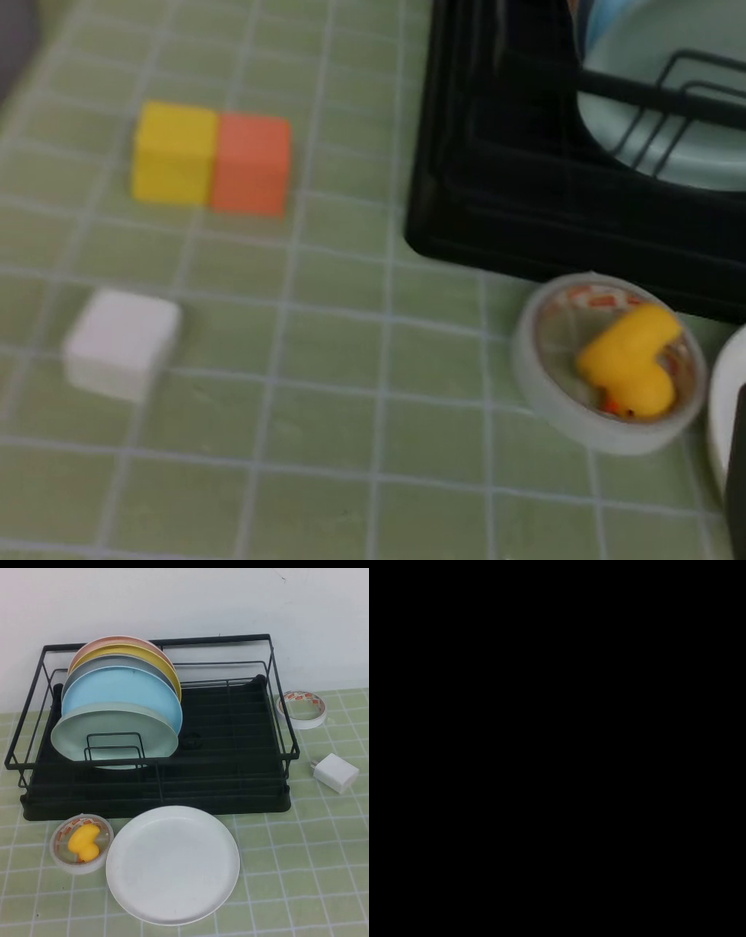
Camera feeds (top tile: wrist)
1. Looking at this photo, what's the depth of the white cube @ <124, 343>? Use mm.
Depth: 362 millimetres.
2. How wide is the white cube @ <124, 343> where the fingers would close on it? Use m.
About 0.040 metres.
